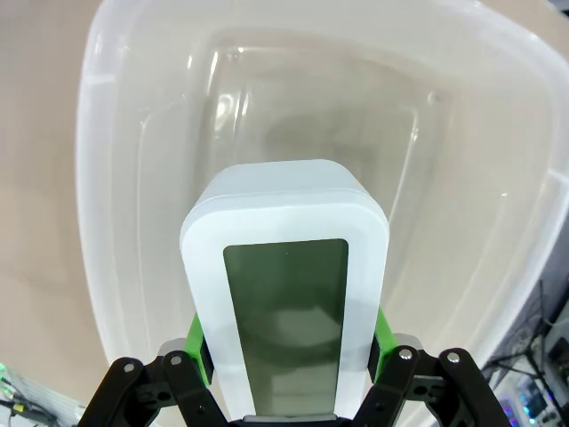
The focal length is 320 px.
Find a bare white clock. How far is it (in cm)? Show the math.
Pixel: (285, 294)
Endpoints: (191, 290), (380, 287)
Size in the image = √((380 − 191)² + (290 − 287)²) = 189 px
Actual size ≈ 6.0 cm
Depth = focal length × actual size ÷ size in the image = 320 × 6.0 ÷ 189 = 10.2 cm
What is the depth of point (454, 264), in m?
0.232
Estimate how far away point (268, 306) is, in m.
0.102
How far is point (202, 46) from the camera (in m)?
0.180
